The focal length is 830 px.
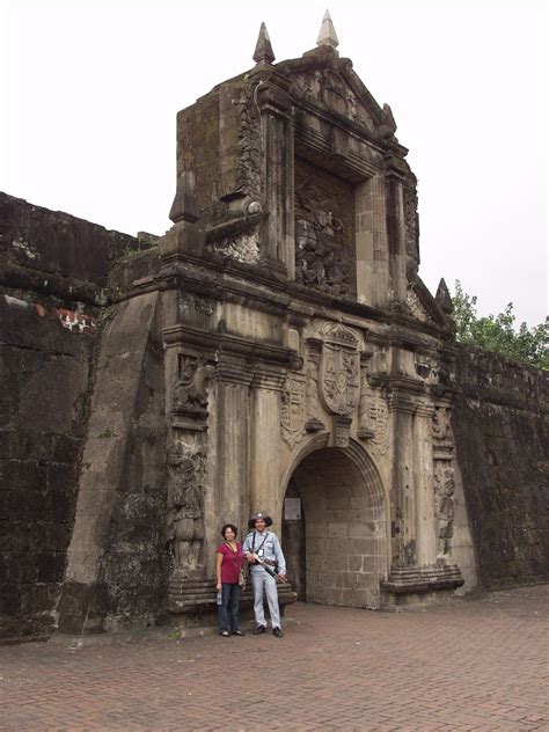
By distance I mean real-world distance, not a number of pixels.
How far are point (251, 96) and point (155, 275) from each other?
3.12m

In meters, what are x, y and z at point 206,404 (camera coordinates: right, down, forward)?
(-0.79, 0.46, 9.79)

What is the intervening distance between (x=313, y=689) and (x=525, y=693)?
5.46 ft

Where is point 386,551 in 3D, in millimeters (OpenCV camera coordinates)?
(1665, 2770, 12438)

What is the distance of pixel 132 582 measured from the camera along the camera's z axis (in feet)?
28.3

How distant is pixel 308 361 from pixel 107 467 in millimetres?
3537

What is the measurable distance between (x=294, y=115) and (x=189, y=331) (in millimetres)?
4133

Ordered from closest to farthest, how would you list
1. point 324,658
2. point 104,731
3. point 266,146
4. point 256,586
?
point 104,731 < point 324,658 < point 256,586 < point 266,146

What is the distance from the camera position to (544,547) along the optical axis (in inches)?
695

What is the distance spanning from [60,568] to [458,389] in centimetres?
795

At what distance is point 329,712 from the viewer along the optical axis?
582cm

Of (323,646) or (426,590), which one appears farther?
(426,590)

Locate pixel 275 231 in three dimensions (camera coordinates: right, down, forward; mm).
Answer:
(8, -1807, 11180)

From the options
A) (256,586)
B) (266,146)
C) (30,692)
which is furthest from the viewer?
(266,146)

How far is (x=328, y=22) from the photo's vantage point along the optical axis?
13188mm

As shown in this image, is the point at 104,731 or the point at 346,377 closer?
the point at 104,731

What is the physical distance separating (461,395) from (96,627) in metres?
9.54

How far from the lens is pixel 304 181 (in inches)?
505

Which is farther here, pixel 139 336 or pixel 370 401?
pixel 370 401

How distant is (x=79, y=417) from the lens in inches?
382

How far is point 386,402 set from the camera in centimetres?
1289

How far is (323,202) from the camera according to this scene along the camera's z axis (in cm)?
1320

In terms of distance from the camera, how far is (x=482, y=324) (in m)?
30.5
